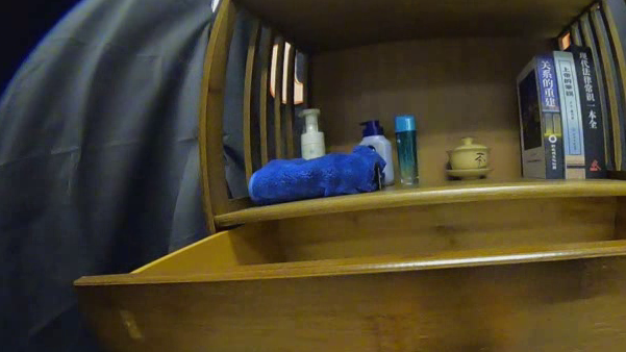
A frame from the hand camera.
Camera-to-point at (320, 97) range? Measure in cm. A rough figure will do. I'd estimate 71 centimeters.
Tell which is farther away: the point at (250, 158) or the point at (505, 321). The point at (250, 158).
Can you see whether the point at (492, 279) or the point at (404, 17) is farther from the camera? The point at (404, 17), by depth.
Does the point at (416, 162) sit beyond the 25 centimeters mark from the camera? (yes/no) Yes
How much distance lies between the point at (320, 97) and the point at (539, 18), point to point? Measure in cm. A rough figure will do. roughly 46 centimeters
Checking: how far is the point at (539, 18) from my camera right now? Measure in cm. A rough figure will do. I'd estimate 47 centimeters.
